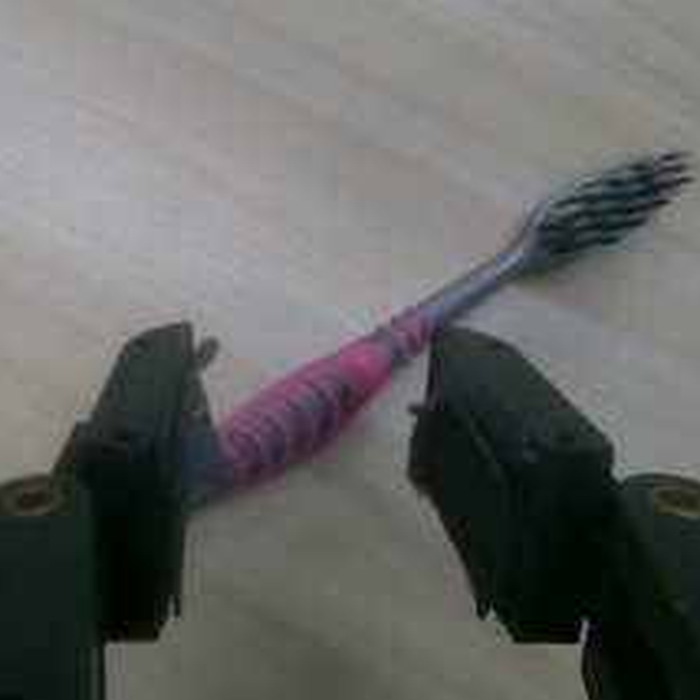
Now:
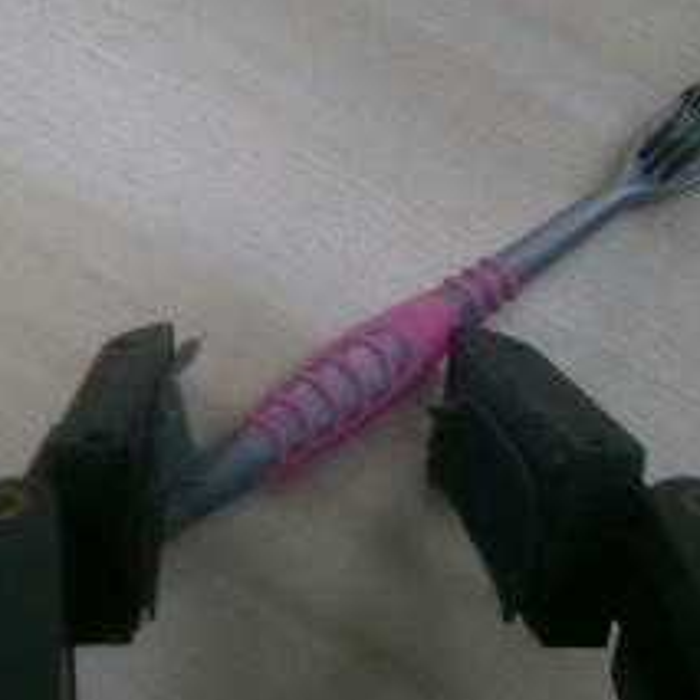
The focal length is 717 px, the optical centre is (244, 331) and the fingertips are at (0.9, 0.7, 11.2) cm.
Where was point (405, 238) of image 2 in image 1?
[333, 289]
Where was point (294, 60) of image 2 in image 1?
[237, 145]
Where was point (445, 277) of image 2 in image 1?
[373, 324]
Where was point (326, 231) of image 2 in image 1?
[266, 283]
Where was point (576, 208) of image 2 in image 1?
[484, 268]
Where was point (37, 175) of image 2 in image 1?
[23, 240]
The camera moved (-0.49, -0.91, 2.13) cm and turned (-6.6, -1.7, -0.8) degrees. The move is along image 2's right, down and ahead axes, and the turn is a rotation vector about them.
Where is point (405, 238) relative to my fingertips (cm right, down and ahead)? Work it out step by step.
Match in image 1: (333, 289)
Lens distortion: small
Corrected for the turn = (333, 289) rotated by (6.6, 1.7, 0.8) degrees = (357, 206)
Parallax in x = 357 - 405 = -48 px
Pixels from centre = 357 - 244 = 113 px
Depth = (focal length * move right - pixels from centre * move ahead) / parallax = (717 * (-0.49) - 113 * 2.13) / (-48) = (-351.33 - 240.69) / (-48) = -592.02 / (-48) = 12.3 cm
Right of the camera = (x - centre x) * depth / focal length = (405 - 244) * 12.3 / 717 = 2.8 cm
Down from the camera = (y - centre y) * depth / focal length = (238 - 331) * 12.3 / 717 = -1.6 cm
From the fingertips = (right, down, depth) - fingertips = (2.8, -1.6, 12.3) - (0.9, 0.7, 11.2) = (1.9, -2.3, 1.1) cm
Would the fingertips close on that exact spot? no
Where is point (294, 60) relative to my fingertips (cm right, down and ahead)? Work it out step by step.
Match in image 1: (237, 145)
Lens distortion: small
Corrected for the turn = (237, 145) rotated by (6.6, 1.7, 0.8) degrees = (262, 54)
Parallax in x = 262 - 294 = -32 px
Pixels from centre = 262 - 244 = 18 px
Depth = (focal length * move right - pixels from centre * move ahead) / parallax = (717 * (-0.49) - 18 * 2.13) / (-32) = (-351.33 - 38.34) / (-32) = -389.67 / (-32) = 12.2 cm
Right of the camera = (x - centre x) * depth / focal length = (294 - 244) * 12.2 / 717 = 0.9 cm
Down from the camera = (y - centre y) * depth / focal length = (60 - 331) * 12.2 / 717 = -4.6 cm
From the fingertips = (right, down, depth) - fingertips = (0.9, -4.6, 12.2) - (0.9, 0.7, 11.2) = (0.0, -5.3, 1.0) cm
Would the fingertips close on that exact spot? no
